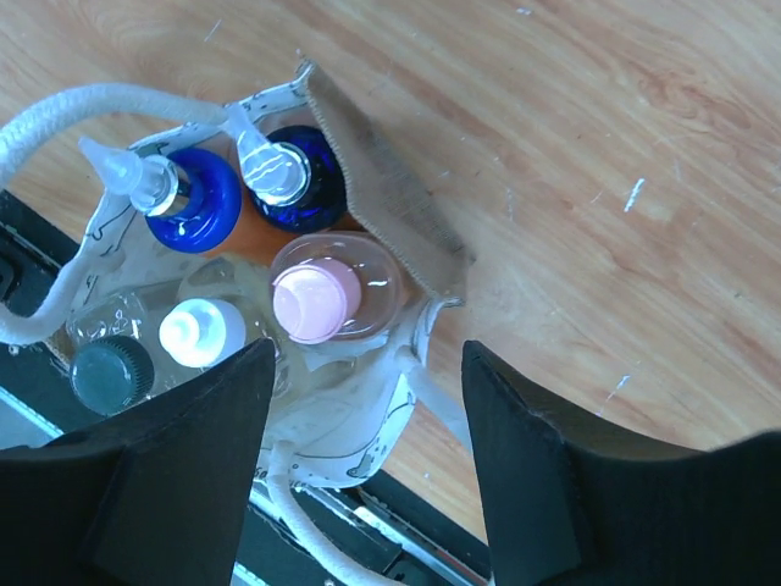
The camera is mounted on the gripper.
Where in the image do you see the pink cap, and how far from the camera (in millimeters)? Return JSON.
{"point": [315, 297], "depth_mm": 174}

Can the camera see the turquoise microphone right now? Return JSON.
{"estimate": false}

